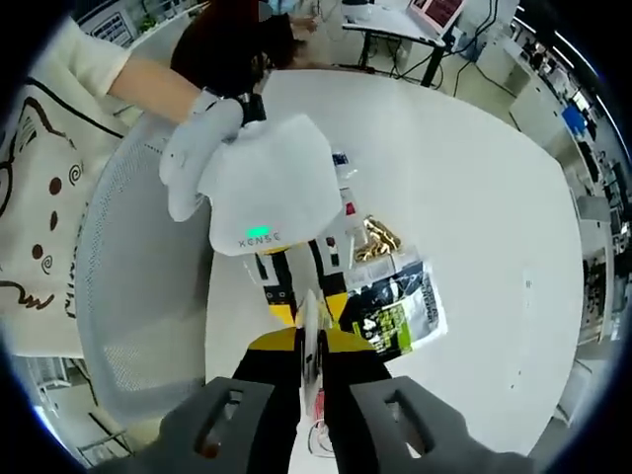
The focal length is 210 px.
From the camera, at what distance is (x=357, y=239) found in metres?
0.251

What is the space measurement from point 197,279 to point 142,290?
0.132 meters

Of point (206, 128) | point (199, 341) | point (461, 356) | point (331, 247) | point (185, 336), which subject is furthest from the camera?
point (199, 341)

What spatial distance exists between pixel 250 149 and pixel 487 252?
38.3 centimetres

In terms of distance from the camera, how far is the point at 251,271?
17.3 cm

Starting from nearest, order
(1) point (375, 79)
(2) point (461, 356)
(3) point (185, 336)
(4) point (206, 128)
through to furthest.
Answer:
(4) point (206, 128) → (2) point (461, 356) → (3) point (185, 336) → (1) point (375, 79)

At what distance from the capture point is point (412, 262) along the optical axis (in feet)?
0.826

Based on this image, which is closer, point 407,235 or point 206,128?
point 206,128

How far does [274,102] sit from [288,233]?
393 millimetres

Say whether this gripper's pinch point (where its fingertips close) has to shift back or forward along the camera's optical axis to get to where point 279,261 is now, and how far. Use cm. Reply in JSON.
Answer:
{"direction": "forward", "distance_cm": 4.5}

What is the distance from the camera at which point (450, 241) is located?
275mm

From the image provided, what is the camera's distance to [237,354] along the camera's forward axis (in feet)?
0.801

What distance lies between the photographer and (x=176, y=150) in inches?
2.51

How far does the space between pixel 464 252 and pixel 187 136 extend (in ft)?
1.186

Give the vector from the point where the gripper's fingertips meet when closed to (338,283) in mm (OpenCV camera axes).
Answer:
(11, -15, 51)

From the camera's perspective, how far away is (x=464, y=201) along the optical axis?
29.1 centimetres

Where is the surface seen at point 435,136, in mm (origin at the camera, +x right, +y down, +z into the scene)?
(244, -200, 327)

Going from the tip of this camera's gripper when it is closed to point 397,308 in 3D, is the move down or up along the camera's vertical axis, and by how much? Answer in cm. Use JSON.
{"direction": "down", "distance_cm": 3.8}

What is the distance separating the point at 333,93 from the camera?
1.178 feet

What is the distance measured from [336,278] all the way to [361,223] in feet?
0.340

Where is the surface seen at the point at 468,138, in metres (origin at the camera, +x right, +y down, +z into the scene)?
(0.345, -0.219, 0.329)

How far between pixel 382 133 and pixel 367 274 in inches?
9.96

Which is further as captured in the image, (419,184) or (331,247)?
(419,184)

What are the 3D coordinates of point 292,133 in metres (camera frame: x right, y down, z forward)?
(-0.009, -0.048, 0.089)

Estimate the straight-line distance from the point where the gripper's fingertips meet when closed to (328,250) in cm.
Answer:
5.9

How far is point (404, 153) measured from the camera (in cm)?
31.6

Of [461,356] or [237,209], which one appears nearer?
[237,209]
